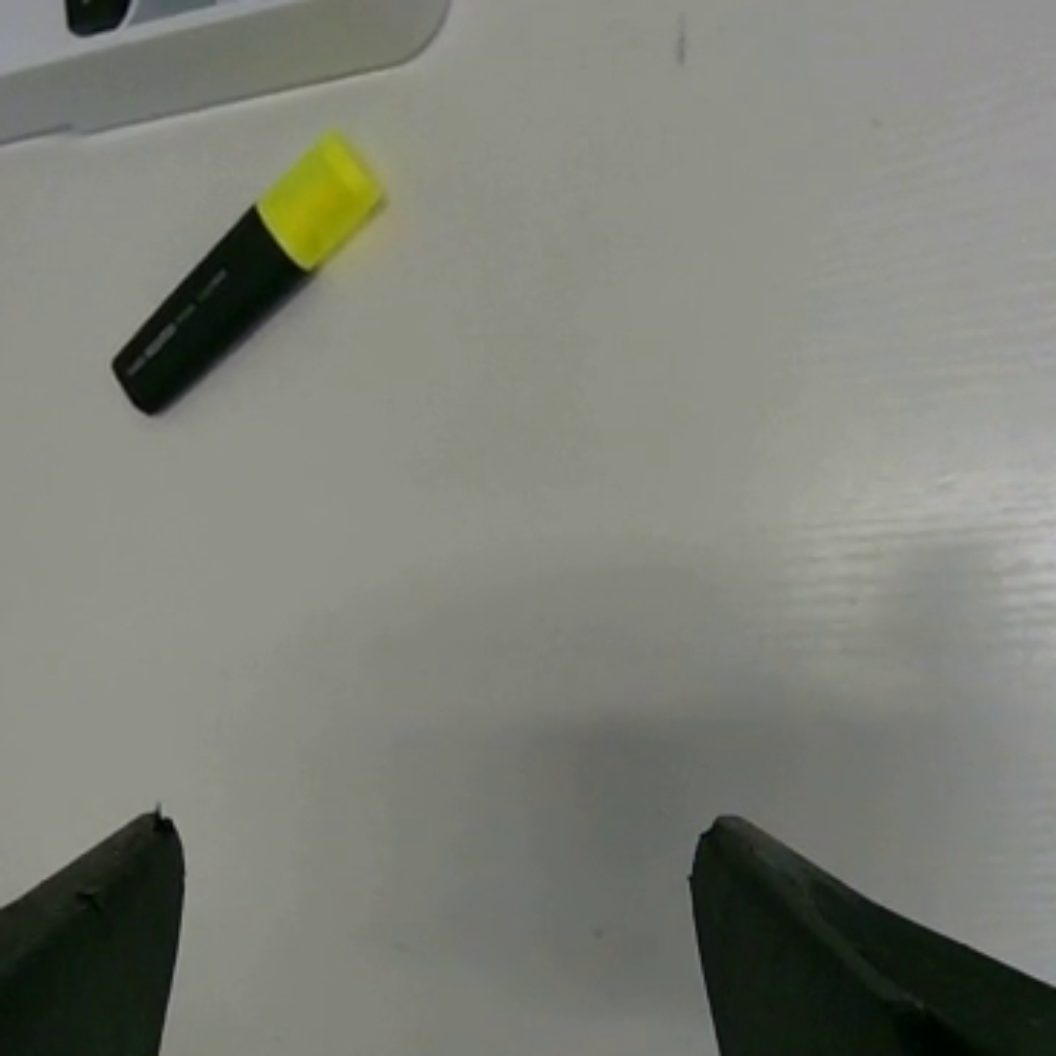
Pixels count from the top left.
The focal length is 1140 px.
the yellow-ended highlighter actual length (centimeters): 10.4
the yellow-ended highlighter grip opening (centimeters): 2.4
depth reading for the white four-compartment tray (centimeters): 35.2
